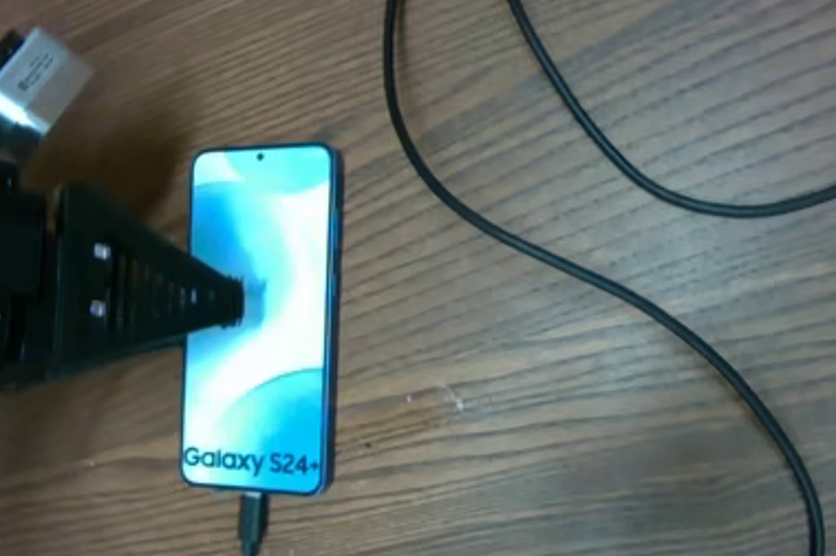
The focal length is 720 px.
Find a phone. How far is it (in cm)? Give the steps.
Position in the image: (263, 230)
Edges: (256, 490), (268, 146)
Apparent size = sqrt((268 - 256)^2 + (490 - 146)^2) = 344 px
Real size: about 15.7 cm
Depth = focal length * real size / apparent size = 720 * 15.7 / 344 = 32.9 cm
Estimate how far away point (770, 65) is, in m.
0.283
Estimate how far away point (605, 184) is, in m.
0.298
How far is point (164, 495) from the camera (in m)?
0.346
